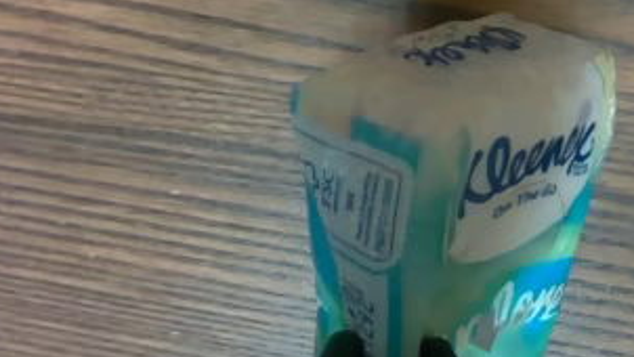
(1) Quick one: the surface at x=496, y=318 nearer the lens than the surface at x=101, y=202? Yes or no?
Solution: yes
(2) What depth does the camera see the surface at x=427, y=276 at? A rough figure will do.
Solution: 8 cm
(3) Which one is closer up, the surface at x=15, y=32 or the surface at x=355, y=129?
Solution: the surface at x=355, y=129
(4) depth from camera for the surface at x=97, y=7
A rough figure will do.
Solution: 14 cm
(5) The surface at x=326, y=185: less than 4 cm from camera? Yes or no?
Solution: no
(6) Please give distance of the surface at x=101, y=202 from the surface at x=326, y=185. A rough figure will do.
Solution: 9 cm
